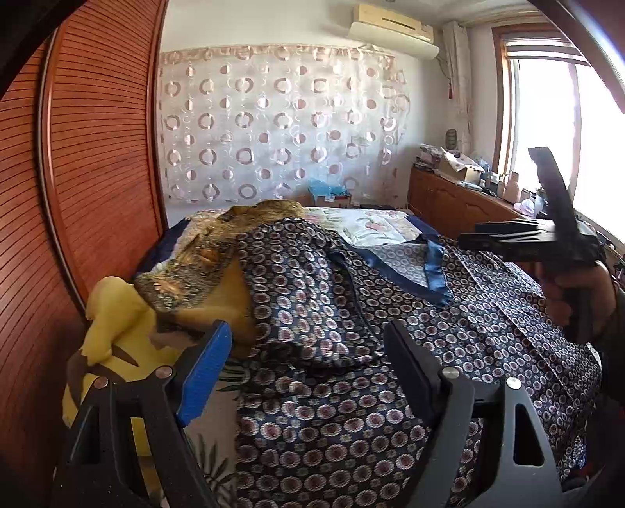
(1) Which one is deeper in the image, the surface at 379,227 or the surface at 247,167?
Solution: The surface at 247,167
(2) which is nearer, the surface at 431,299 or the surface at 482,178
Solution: The surface at 431,299
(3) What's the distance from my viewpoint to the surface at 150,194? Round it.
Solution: 89 cm
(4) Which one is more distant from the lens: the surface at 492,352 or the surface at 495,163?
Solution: The surface at 495,163
